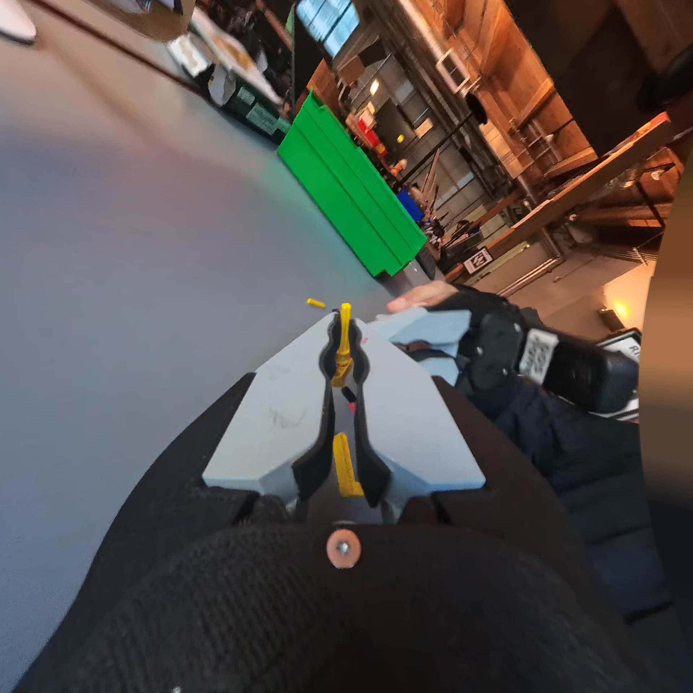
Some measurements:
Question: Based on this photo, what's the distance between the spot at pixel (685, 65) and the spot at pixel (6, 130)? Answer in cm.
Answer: 414.9 cm

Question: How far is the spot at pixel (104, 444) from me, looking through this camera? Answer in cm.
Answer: 10.7 cm

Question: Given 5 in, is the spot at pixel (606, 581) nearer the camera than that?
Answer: no

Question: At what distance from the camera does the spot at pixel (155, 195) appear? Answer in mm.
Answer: 204 mm

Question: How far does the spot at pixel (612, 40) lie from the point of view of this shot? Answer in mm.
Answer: 2681 mm

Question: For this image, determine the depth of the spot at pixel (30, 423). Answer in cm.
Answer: 9.6 cm

